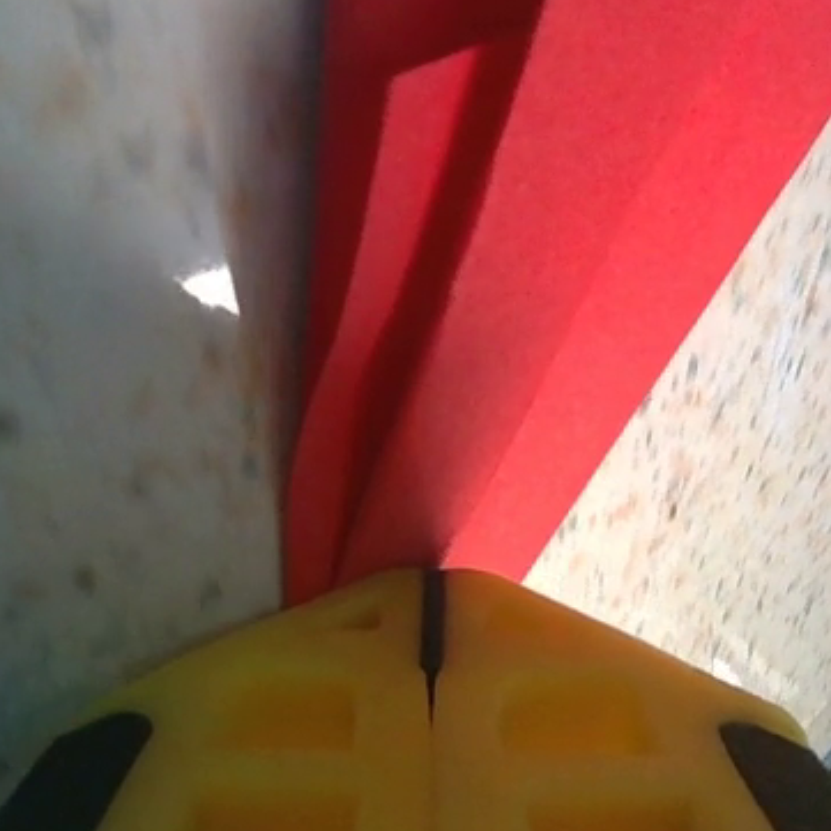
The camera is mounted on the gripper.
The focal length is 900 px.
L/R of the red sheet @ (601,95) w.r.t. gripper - right
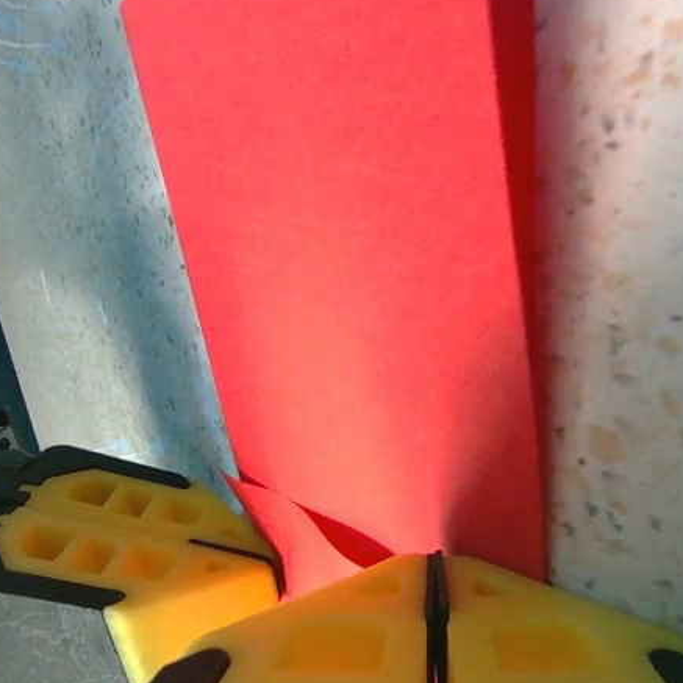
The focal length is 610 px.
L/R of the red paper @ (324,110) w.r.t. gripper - left
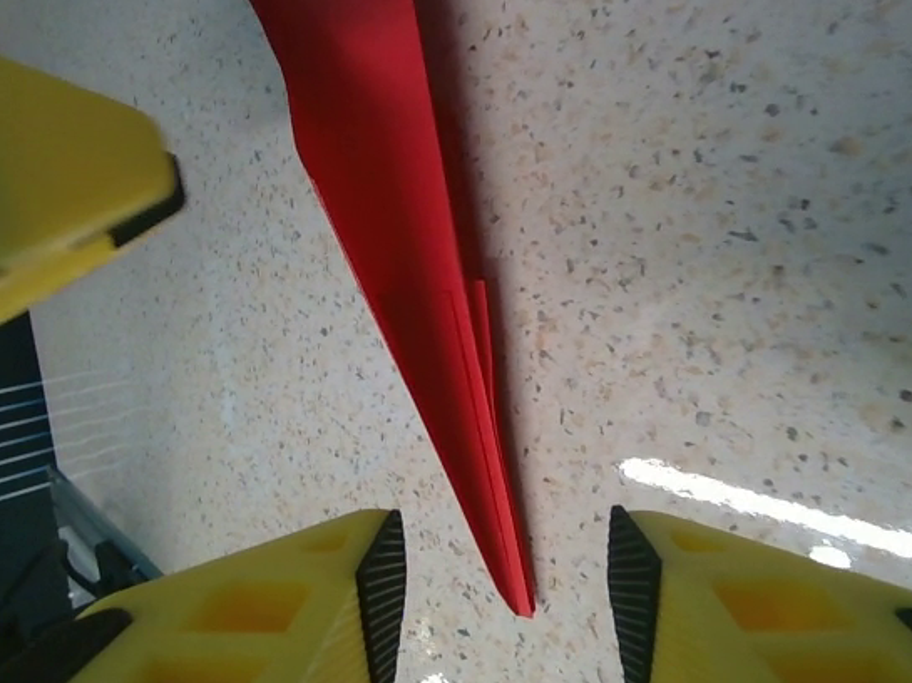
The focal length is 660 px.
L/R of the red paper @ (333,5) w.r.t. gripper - left
